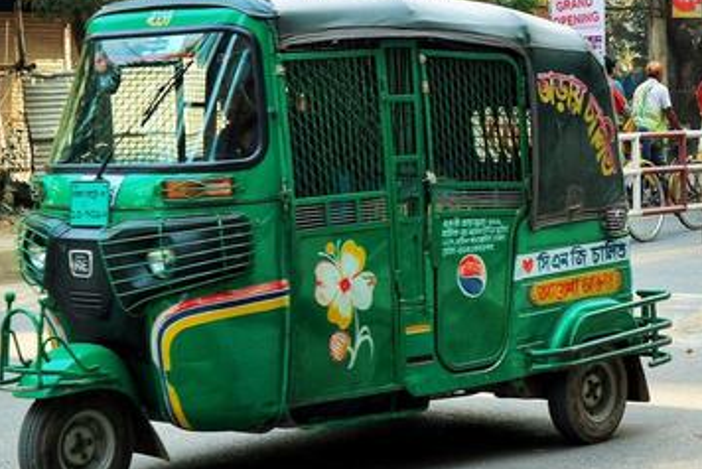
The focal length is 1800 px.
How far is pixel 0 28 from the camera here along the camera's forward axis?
3054cm

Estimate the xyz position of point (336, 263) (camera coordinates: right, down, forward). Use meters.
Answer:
(-0.06, 0.12, 7.84)

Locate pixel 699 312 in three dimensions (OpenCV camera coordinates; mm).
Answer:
(2526, 565, 13010)

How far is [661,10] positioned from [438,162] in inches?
815

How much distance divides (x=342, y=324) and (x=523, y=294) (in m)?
1.15

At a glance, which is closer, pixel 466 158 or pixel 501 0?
pixel 466 158

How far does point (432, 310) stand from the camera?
8.19 metres

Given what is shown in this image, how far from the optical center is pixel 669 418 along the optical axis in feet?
31.1

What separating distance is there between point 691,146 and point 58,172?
16.4 metres

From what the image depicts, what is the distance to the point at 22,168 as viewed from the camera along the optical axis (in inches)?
997

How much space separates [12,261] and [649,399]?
10746mm

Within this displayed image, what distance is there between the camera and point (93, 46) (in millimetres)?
8049

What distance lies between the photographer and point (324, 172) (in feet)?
25.7

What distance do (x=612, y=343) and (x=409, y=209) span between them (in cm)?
149

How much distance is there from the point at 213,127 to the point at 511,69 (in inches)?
67.8

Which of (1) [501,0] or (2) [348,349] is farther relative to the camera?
(1) [501,0]

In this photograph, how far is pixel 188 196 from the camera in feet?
24.7

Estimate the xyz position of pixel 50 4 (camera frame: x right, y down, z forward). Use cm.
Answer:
(-368, -282, 2210)

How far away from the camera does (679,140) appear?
67.3ft

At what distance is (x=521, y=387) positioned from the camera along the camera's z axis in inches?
345
